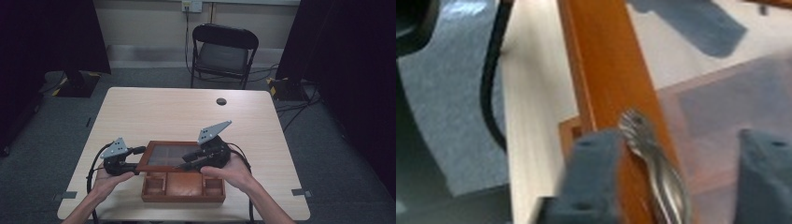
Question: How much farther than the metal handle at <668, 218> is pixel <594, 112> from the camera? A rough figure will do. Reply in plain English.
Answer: The front-to-back separation from the metal handle at <668, 218> back to pixel <594, 112> is 4 centimeters.

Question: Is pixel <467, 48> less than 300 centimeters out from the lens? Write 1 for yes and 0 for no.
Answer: 1

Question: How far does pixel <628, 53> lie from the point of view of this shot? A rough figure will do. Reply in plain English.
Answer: Seen from the camera, pixel <628, 53> lies at a depth of 18 centimeters.

